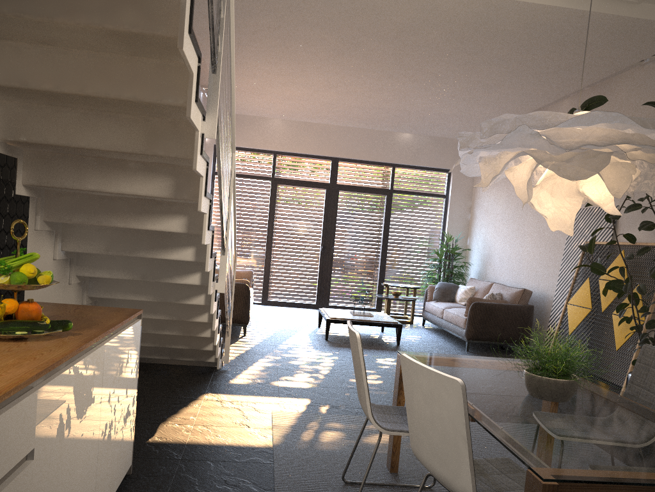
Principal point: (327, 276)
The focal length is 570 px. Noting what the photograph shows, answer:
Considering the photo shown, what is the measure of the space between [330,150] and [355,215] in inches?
52.3

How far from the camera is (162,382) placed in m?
4.86

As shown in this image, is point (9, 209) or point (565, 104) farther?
point (565, 104)

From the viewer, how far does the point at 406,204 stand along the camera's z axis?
36.2 ft

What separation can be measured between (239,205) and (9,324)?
349 inches

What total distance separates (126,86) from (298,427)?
259 cm

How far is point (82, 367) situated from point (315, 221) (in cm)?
898

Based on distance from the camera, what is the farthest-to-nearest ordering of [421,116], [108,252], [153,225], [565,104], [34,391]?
[421,116] > [565,104] > [108,252] > [153,225] > [34,391]

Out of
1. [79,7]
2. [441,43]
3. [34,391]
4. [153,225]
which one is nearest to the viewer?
[34,391]

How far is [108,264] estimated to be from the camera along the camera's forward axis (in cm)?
368

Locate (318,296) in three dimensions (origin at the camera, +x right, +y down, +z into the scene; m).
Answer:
(-0.18, 0.38, 10.91)

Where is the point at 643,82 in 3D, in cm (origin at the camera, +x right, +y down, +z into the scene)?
(342, -211, 613)

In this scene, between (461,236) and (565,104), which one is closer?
(565,104)

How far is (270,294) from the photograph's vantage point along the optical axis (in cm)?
1088

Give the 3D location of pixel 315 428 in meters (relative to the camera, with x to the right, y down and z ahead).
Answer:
(-0.08, 1.07, 4.01)

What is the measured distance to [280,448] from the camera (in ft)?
11.7

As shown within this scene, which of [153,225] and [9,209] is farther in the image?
[153,225]

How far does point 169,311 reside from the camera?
433 cm

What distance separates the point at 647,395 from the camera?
2.99m

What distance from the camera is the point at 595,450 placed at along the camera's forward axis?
6.22 feet

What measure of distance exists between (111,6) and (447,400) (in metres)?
1.76

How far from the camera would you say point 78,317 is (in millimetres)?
2570

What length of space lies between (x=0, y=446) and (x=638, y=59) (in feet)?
20.9
